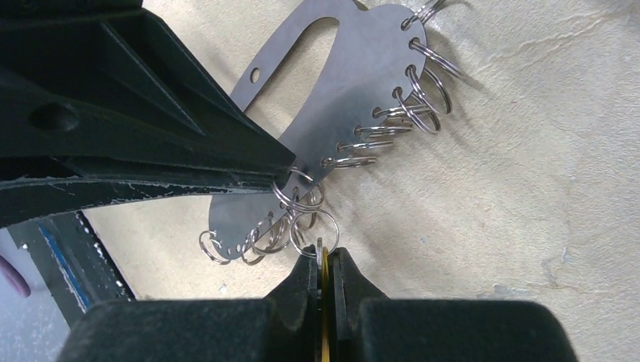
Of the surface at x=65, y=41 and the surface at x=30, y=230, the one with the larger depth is the surface at x=30, y=230.
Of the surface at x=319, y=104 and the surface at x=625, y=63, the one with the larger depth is the surface at x=319, y=104.
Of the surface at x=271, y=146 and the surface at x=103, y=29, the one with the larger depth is the surface at x=271, y=146.
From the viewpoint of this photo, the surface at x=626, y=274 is 11.5 cm away.
